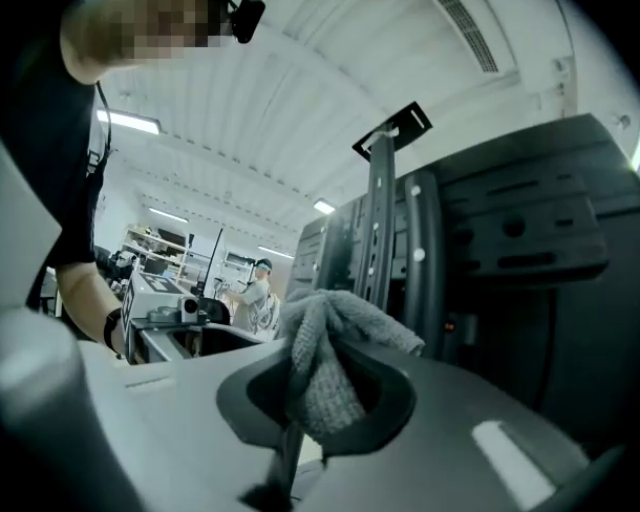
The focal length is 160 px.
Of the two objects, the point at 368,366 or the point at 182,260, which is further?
the point at 182,260

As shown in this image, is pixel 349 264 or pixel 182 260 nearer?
pixel 349 264

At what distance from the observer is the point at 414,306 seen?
15.5 cm

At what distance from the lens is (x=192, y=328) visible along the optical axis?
15.0 cm

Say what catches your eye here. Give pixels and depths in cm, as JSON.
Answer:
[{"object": "bunched grey terry cloth", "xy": [323, 356], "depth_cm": 7.9}, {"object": "TV stand", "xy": [383, 230], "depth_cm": 28.0}]

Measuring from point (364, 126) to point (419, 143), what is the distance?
592 millimetres

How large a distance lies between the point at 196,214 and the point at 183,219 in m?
0.769

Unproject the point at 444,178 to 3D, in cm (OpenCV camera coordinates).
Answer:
(28.7, -17.8, 28.9)

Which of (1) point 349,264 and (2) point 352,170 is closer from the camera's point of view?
(1) point 349,264

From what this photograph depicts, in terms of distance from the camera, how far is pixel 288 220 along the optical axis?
3626 mm

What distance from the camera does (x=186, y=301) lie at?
6.15 inches

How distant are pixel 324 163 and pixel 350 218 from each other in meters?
1.702

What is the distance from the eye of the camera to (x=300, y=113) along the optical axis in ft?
4.142

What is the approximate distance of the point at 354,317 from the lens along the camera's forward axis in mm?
94

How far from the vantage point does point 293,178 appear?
2249 millimetres

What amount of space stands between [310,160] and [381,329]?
218.2 centimetres

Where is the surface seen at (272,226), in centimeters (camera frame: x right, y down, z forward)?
(-120.2, -75.2, 387.0)

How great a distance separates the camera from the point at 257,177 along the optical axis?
7.180ft
